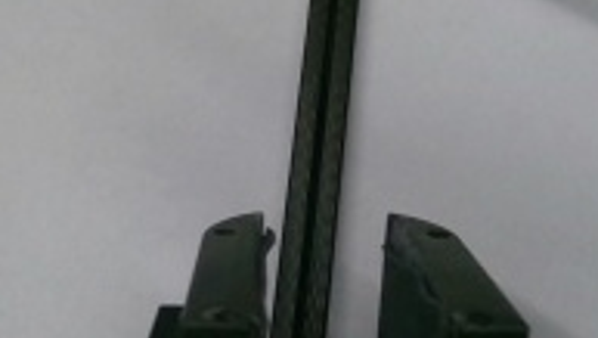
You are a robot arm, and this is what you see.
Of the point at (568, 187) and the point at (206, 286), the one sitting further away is the point at (568, 187).
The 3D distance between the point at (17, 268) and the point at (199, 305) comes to 0.074 m.
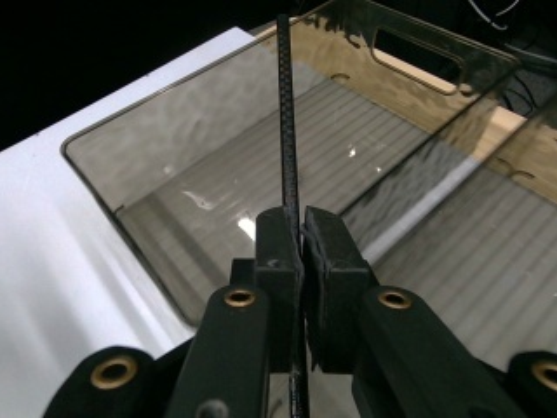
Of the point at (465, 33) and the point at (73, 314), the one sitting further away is the point at (465, 33).
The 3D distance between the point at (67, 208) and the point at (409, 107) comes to 0.300 m.
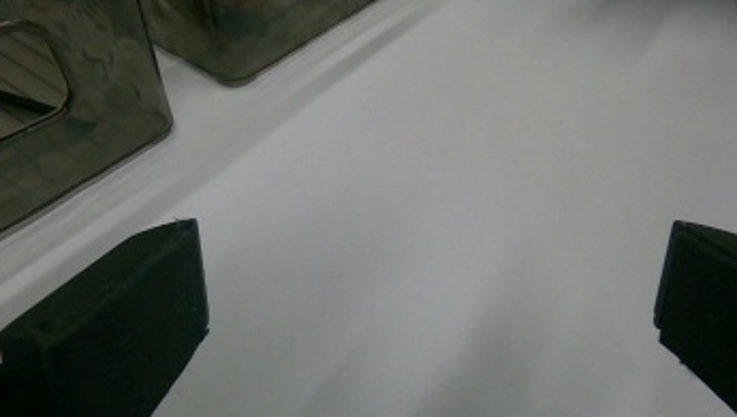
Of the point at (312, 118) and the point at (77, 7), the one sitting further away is the point at (312, 118).
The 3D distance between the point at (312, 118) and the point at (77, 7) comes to 0.094 m.
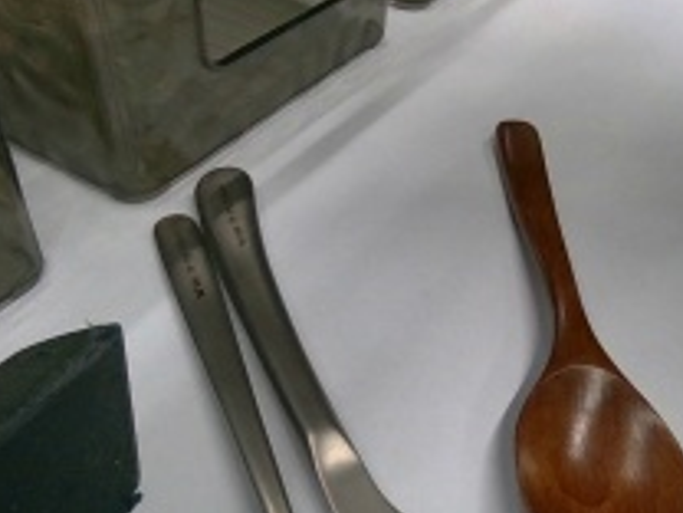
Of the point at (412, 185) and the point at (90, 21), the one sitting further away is the point at (412, 185).
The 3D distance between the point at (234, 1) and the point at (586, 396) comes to 0.245 m.
